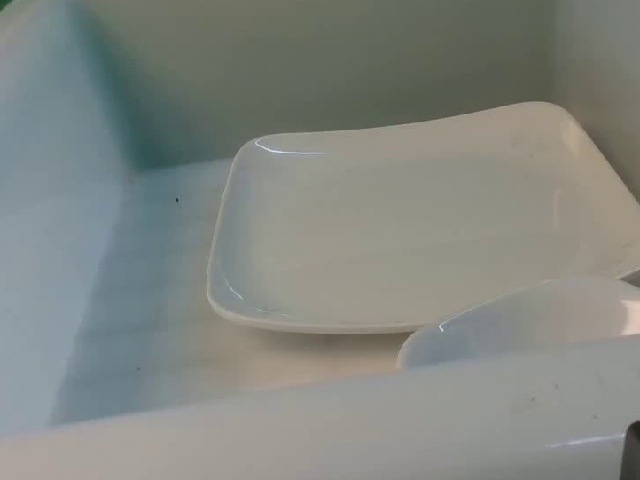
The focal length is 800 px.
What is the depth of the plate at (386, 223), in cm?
44.1
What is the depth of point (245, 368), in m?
0.386
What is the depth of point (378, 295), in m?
0.411
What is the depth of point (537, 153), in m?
0.524
